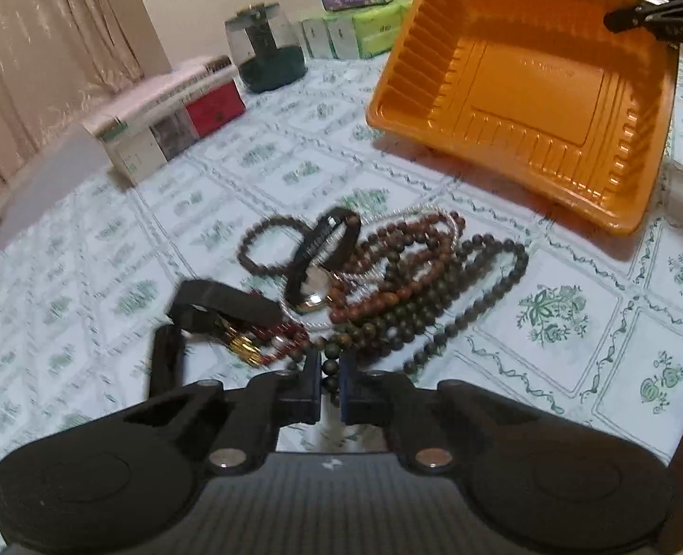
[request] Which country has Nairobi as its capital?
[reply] Kenya
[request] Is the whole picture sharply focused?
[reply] No, the picture looks rather soft, with some blur around the dark straps on the left.
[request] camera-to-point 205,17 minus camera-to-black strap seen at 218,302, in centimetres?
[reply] by 79.0 cm
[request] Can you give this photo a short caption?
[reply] Gripper reaching for a pile of beads
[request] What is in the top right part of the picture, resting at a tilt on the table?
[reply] An orange plastic tray
